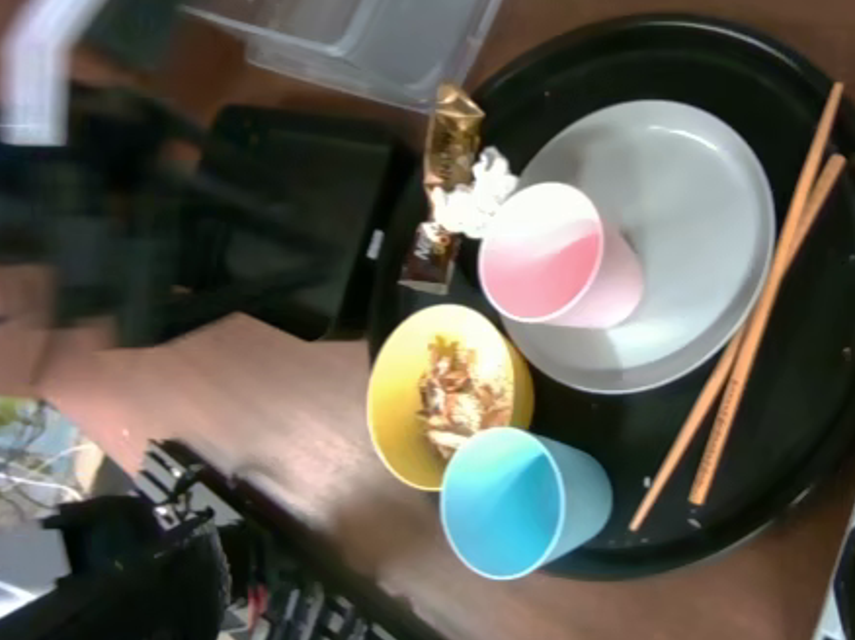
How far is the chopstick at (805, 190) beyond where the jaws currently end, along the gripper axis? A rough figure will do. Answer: approx. 0.27 m
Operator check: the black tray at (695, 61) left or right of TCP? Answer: right
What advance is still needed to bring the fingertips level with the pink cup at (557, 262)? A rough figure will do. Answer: approx. 0.28 m
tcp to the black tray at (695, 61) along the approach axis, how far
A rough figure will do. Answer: approx. 0.37 m
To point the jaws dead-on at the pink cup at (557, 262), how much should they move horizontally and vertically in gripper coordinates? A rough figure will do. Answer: right 0.02 m, then down 0.05 m
